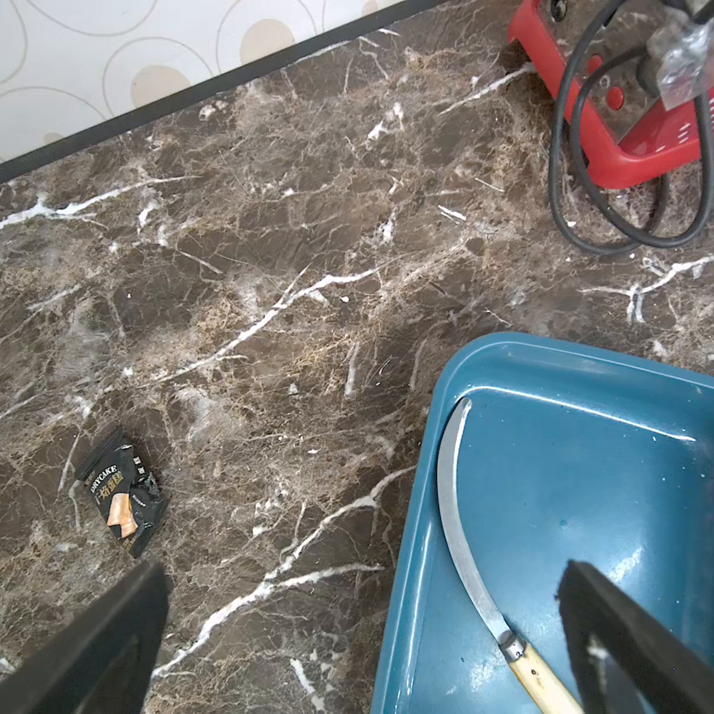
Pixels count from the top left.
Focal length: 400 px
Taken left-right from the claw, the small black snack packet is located 179 mm left.
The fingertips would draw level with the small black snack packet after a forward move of 160 mm.
